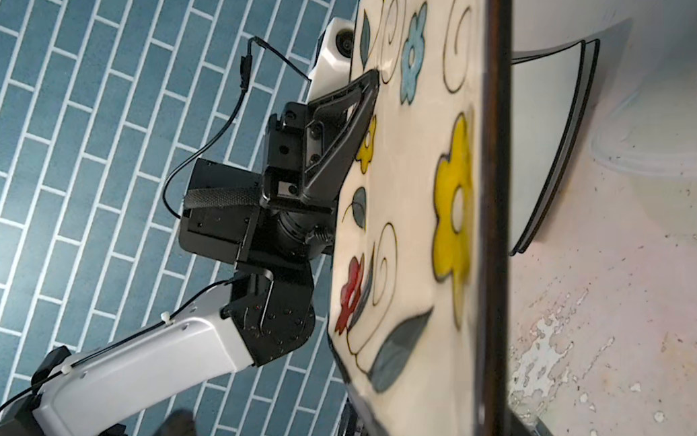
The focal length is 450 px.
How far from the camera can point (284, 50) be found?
2.332ft

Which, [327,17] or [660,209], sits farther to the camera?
[327,17]

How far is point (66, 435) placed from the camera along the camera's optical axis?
0.363 metres

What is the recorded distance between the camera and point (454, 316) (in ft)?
0.304

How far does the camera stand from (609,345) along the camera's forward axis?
38.7 centimetres

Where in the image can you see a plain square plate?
(547, 136)

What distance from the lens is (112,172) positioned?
0.688 m

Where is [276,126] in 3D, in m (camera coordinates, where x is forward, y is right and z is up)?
(0.286, -0.046, 0.055)

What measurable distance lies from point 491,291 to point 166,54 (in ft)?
2.340

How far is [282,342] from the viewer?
367mm

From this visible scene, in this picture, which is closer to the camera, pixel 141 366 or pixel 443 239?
pixel 443 239

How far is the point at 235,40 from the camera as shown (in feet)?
2.267

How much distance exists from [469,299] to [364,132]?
0.525ft

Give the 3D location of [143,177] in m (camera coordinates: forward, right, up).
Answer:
(0.700, -0.323, 0.060)

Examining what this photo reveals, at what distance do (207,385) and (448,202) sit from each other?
782 millimetres

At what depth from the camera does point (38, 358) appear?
0.722 metres

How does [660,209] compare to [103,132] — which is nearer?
[660,209]

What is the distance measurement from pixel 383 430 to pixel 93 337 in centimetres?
75.1
